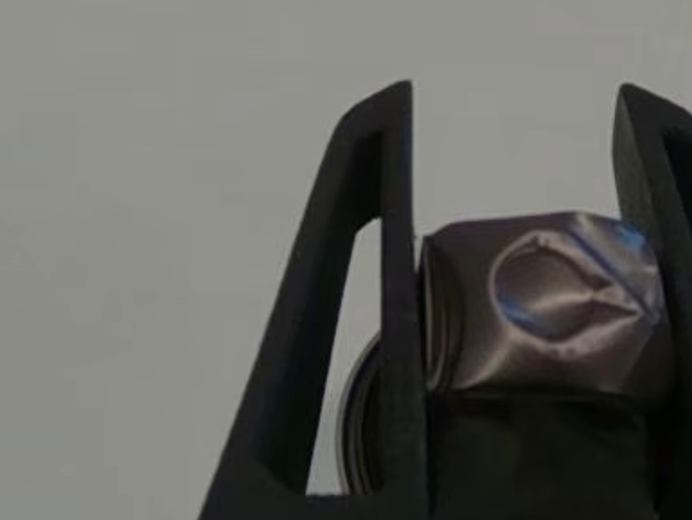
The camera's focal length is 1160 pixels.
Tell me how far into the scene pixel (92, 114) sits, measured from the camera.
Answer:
18.1 centimeters
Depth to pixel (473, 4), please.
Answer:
18.9 centimeters
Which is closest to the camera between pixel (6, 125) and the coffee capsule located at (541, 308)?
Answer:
the coffee capsule located at (541, 308)
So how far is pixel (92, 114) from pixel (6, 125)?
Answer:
1.3 centimeters
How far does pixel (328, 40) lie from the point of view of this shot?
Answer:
18.7 centimeters
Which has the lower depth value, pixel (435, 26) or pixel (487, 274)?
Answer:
pixel (487, 274)
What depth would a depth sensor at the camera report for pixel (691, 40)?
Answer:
18.3 centimeters
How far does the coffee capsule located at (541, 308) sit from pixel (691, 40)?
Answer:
10.5 centimeters
